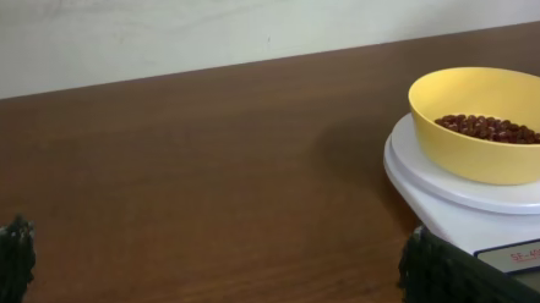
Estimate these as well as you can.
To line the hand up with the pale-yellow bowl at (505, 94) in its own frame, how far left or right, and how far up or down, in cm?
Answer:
Move the gripper 24.6 cm right and 6.8 cm down.
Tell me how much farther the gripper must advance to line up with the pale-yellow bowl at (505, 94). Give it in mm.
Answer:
Close to 244 mm.
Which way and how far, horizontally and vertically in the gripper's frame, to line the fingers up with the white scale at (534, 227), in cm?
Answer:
In the gripper's own frame, pointing the fingers straight at the white scale at (534, 227) calls for a shift of 21.5 cm right and 12.1 cm down.
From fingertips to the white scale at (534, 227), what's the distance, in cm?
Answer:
roughly 28.2 cm
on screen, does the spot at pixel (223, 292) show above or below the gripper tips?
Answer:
In the image, the spot at pixel (223, 292) is below the gripper tips.
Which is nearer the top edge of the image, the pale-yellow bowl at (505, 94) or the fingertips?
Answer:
The pale-yellow bowl at (505, 94) is nearer the top of the image than the fingertips.
